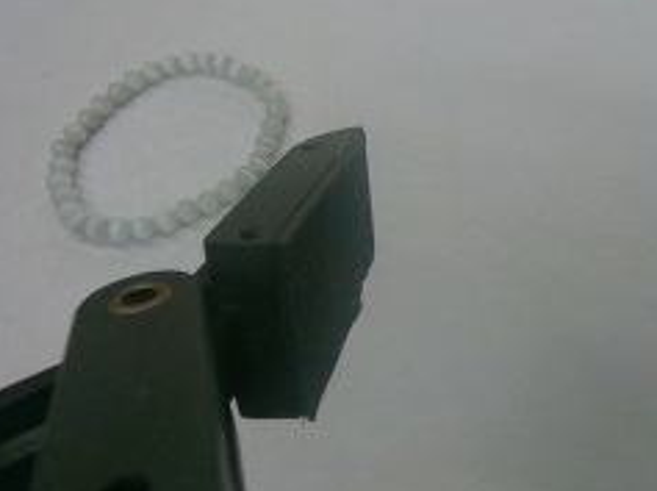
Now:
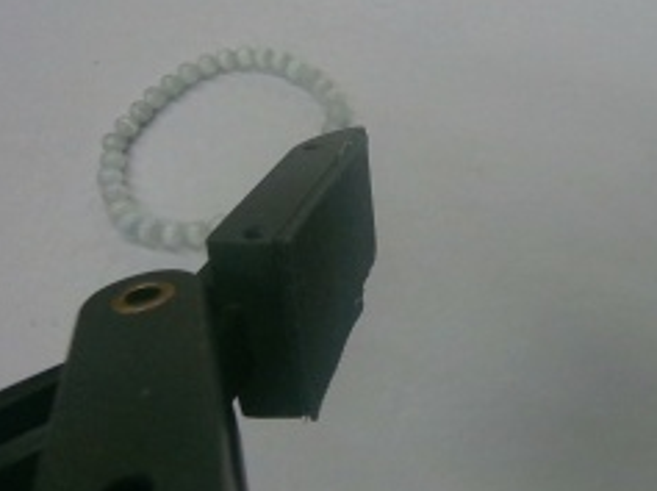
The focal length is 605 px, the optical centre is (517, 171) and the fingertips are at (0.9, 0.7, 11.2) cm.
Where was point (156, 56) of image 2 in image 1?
[103, 66]
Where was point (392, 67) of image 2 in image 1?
[331, 65]
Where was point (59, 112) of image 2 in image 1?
[10, 123]
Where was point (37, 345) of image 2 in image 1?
out of view
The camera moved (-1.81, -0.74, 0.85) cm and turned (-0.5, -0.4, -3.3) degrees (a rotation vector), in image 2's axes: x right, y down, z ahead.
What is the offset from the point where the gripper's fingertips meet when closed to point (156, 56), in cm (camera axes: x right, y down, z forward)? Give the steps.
In image 1: (103, 66)
Lens distortion: small
Corrected for the turn = (103, 66) rotated by (0.5, 0.4, 3.3) degrees = (115, 38)
Shift in x = 115 - 156 = -41 px
Pixels from centre = 115 - 517 = -402 px
Depth = (focal length × move right - pixels from centre × move ahead) / shift = (605 × (-1.81) - (-402) × 0.85) / (-41) = (-1095.05 - (-341.7)) / (-41) = -753.35 / (-41) = 18.4 cm
Right of the camera = (x - centre x) × depth / focal length = (156 - 517) × 18.4 / 605 = -11.0 cm
Down from the camera = (y - centre y) × depth / focal length = (56 - 171) × 18.4 / 605 = -3.5 cm
From the fingertips = (right, down, depth) - fingertips = (-11.0, -3.5, 18.4) - (0.9, 0.7, 11.2) = (-11.9, -4.2, 7.2) cm
Between the fingers? no
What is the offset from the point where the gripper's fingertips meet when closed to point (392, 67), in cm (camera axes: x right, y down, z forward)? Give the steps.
In image 1: (331, 65)
Lens distortion: small
Corrected for the turn = (331, 65) rotated by (0.5, 0.4, 3.3) degrees = (342, 49)
Shift in x = 342 - 392 = -50 px
Pixels from centre = 342 - 517 = -175 px
Depth = (focal length × move right - pixels from centre × move ahead) / shift = (605 × (-1.81) - (-175) × 0.85) / (-50) = (-1095.05 - (-148.75)) / (-50) = -946.3 / (-50) = 18.9 cm
Right of the camera = (x - centre x) × depth / focal length = (392 - 517) × 18.9 / 605 = -3.9 cm
Down from the camera = (y - centre y) × depth / focal length = (67 - 171) × 18.9 / 605 = -3.2 cm
From the fingertips = (right, down, depth) - fingertips = (-3.9, -3.2, 18.9) - (0.9, 0.7, 11.2) = (-4.8, -3.9, 7.7) cm
Between the fingers? no
